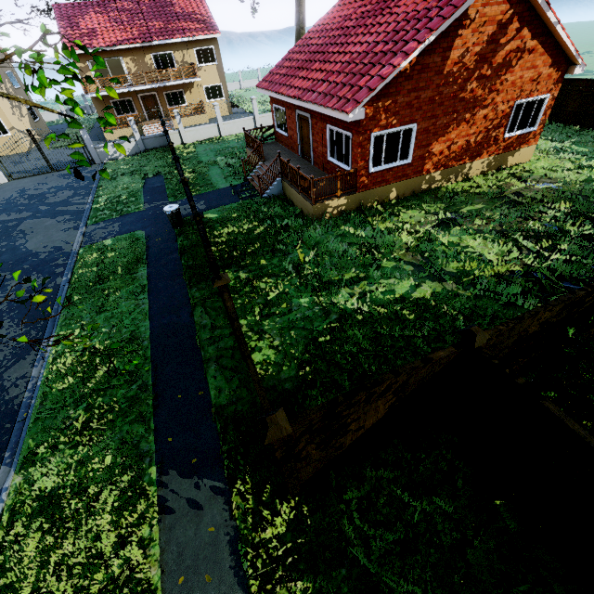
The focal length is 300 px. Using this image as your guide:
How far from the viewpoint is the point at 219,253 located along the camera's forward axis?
1111cm

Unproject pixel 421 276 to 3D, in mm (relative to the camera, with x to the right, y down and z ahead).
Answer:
(3793, -634, 9023)

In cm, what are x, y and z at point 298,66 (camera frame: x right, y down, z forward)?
(7, -1124, 1448)

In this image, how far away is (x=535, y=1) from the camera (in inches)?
396

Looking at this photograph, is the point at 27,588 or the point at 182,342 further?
the point at 182,342

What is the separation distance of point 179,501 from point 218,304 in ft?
16.0

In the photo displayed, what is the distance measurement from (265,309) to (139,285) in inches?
192

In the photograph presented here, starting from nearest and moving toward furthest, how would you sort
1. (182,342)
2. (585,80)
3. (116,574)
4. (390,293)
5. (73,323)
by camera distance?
(116,574)
(182,342)
(390,293)
(73,323)
(585,80)

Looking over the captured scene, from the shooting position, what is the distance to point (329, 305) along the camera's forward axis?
840cm

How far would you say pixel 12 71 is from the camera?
3097 centimetres

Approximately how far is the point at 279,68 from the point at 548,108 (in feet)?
43.7

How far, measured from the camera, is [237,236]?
11.9 meters

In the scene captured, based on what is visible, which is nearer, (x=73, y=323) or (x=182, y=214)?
(x=73, y=323)

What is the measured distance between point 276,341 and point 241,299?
2.09m

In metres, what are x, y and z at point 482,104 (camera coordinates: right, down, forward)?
(7.41, -7.71, 11.89)

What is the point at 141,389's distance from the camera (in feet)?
23.2

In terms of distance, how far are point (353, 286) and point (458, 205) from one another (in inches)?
265

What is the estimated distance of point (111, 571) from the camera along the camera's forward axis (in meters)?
4.64

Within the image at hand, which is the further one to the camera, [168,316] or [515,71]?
[515,71]

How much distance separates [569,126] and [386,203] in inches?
624

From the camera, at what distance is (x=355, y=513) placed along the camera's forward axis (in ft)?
15.2

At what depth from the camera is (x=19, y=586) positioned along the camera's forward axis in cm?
466

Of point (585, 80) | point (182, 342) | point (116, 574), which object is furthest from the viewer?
point (585, 80)
